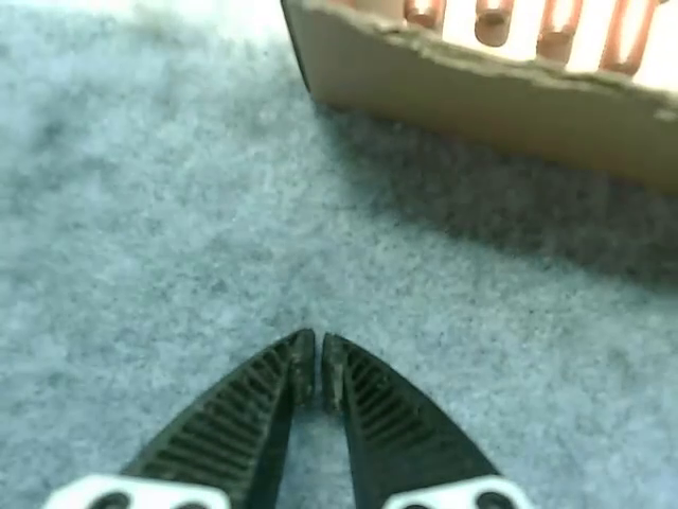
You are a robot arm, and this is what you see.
(1) I'd like to know which is nearer the camera: the point at (340,477) or the point at (583,95). Reply in plain English.
Solution: The point at (583,95) is closer.
(2) I'd like to know which is nearer the camera: the point at (547,93) or the point at (36,77). Reply in plain English.
Solution: The point at (547,93) is closer.
(3) Quick one: depth of the point at (634,407)? Reply in plain English.
Solution: About 12.2cm from the camera.
(4) From the point at (27,315), how far is the point at (58,433)? Reply in plain English.
Solution: About 3.1cm apart.
(5) i need the depth for the point at (58,433)
Reply in plain English.
Solution: I'd say 12.3cm.
(6) How much is the distance from the point at (583,95) to the point at (36,77)? Reply in plain English.
Solution: They're about 13.0cm apart.
